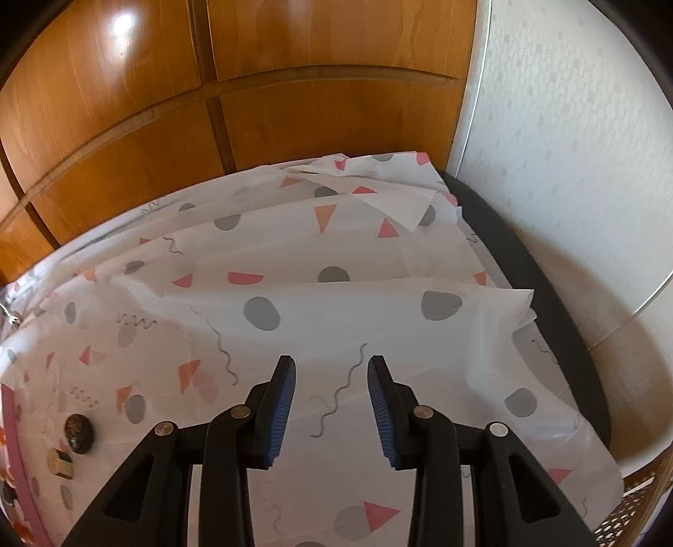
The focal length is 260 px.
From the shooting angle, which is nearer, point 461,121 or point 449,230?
point 449,230

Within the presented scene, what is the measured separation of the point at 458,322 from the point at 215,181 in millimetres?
355

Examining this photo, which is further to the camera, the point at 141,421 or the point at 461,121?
the point at 461,121

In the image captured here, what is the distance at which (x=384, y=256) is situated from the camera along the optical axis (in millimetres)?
269

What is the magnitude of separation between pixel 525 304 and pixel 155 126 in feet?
1.56

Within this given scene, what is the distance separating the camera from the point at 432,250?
27.6 cm

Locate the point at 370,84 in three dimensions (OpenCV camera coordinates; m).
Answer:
(0.055, -0.295, 0.276)

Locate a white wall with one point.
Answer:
[567,168]

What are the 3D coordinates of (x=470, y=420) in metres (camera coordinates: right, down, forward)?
(0.115, 0.105, 0.172)

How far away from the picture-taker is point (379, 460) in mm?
162

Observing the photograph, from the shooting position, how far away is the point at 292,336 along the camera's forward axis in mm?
204

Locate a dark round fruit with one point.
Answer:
(78, 426)

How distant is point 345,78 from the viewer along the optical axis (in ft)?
0.86

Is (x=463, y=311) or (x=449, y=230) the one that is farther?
(x=449, y=230)

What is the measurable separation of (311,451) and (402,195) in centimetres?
27.8

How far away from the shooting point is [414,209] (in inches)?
10.89

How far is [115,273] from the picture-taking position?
0.784 feet

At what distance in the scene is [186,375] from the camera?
0.20m

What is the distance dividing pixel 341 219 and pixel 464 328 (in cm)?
17.2
